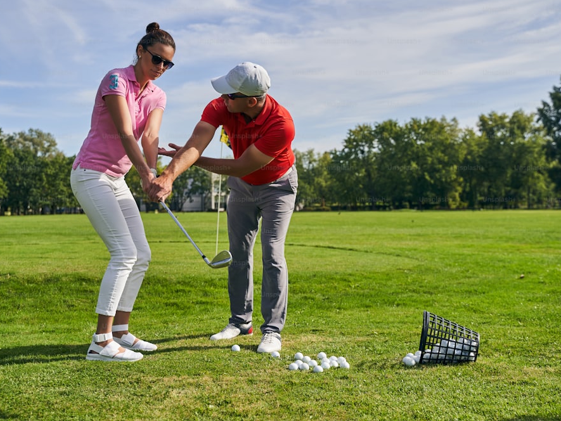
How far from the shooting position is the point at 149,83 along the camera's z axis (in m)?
4.79

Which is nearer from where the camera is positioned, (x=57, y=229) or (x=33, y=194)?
(x=57, y=229)

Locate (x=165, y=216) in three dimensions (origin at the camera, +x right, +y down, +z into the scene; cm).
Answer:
(-1025, 54, 4838)

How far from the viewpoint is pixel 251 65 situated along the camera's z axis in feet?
14.6

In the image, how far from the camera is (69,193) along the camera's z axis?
77092mm

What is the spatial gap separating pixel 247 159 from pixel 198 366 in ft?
5.72

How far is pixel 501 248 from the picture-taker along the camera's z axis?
51.1 feet

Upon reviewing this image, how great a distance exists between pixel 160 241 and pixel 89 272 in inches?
333

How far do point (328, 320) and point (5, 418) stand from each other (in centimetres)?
406

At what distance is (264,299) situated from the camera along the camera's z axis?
17.5ft

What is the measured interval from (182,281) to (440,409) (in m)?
6.33

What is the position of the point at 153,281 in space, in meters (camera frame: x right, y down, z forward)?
(-2.12, 1.19, 9.11)

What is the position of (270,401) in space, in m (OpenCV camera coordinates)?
(-0.06, 1.25, 3.57)

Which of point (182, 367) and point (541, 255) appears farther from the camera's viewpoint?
point (541, 255)

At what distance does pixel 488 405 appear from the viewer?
3.51 metres

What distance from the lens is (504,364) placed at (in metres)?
4.49

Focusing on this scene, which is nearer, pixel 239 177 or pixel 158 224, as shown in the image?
pixel 239 177

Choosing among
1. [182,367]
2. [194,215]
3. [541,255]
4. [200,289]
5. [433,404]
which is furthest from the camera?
[194,215]

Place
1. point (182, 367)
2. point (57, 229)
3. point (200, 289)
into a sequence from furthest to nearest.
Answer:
1. point (57, 229)
2. point (200, 289)
3. point (182, 367)

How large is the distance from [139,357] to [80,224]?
3036cm

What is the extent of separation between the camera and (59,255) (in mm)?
12381

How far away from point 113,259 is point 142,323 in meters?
2.16

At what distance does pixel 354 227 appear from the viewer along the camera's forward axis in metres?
27.3
